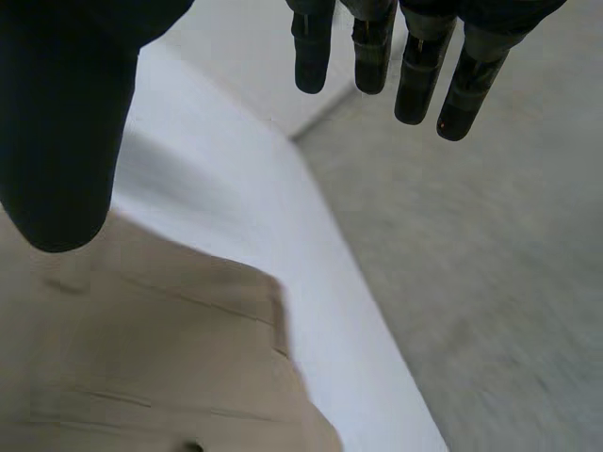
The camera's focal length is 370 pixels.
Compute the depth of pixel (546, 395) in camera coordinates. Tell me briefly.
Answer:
The camera sees pixel (546, 395) at a depth of 0.513 metres.
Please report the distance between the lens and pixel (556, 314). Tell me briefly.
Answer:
The camera's distance to pixel (556, 314) comes out to 0.533 metres.
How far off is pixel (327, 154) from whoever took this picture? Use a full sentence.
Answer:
From the viewpoint of this photo, pixel (327, 154) is 0.888 metres away.
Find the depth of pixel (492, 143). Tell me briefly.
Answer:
The camera is separated from pixel (492, 143) by 0.663 metres.
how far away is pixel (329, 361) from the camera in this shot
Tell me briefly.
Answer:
Pixel (329, 361) lies at roughly 0.445 metres from the camera.
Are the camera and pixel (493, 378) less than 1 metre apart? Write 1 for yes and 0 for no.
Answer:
1
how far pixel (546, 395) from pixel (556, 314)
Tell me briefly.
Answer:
The 3D distance between pixel (546, 395) and pixel (556, 314) comes to 0.112 metres.
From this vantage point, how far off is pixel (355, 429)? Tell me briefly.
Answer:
The camera's distance to pixel (355, 429) comes out to 0.394 metres.
